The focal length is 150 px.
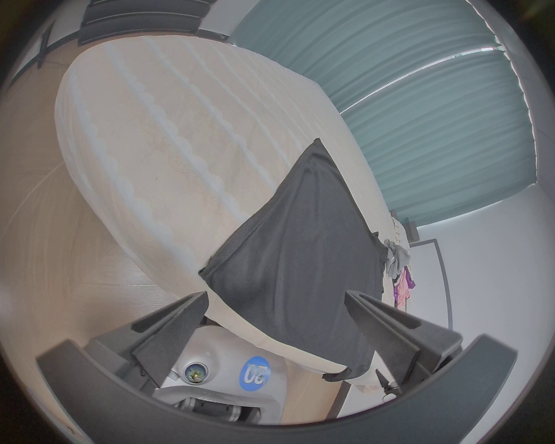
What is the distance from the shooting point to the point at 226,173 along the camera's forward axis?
17.1 centimetres

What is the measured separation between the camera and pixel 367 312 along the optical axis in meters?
0.064

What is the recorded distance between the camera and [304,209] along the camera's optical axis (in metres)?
0.256

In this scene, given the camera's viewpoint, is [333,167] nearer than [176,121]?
No

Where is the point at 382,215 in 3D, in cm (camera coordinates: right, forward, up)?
(71.6, 89.7, 4.3)

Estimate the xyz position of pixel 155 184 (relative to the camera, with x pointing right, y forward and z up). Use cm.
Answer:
(-11.4, 11.5, 3.5)

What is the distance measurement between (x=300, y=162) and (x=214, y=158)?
184 mm

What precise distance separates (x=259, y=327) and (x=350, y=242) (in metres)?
0.307

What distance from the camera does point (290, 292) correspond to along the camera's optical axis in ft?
0.613

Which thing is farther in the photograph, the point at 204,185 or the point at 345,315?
the point at 345,315

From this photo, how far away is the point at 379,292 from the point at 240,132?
646 millimetres

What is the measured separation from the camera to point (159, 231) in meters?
0.114

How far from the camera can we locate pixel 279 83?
0.374 meters

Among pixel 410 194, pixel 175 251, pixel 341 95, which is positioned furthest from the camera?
pixel 410 194

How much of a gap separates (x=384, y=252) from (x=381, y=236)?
177mm

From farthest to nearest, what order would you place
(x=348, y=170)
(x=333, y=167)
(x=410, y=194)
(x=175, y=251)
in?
(x=410, y=194) > (x=348, y=170) > (x=333, y=167) > (x=175, y=251)

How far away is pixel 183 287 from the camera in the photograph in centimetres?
12.4

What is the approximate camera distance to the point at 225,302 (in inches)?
5.26

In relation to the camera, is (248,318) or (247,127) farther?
(247,127)

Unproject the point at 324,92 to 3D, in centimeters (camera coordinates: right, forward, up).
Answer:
(42.3, 105.1, 116.5)

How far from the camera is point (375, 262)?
486 mm

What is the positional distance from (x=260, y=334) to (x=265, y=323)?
1.42 inches

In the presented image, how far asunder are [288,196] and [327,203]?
0.130 meters
